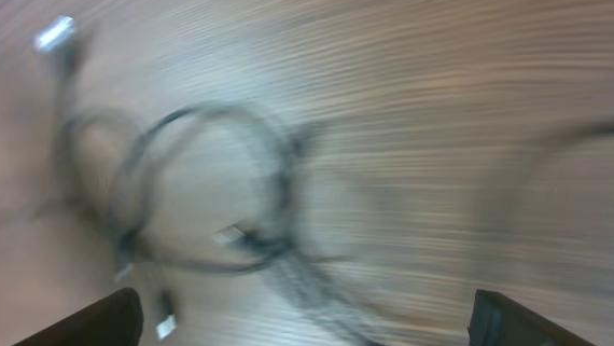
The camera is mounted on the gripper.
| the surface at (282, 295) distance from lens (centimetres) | 22.2 |
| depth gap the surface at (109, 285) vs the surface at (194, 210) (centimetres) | 6.5 |
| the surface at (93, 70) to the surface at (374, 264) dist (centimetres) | 24.7 |
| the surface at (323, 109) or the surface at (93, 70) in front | surface at (323, 109) |
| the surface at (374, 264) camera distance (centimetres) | 18.9 |
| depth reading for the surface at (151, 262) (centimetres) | 27.5 |
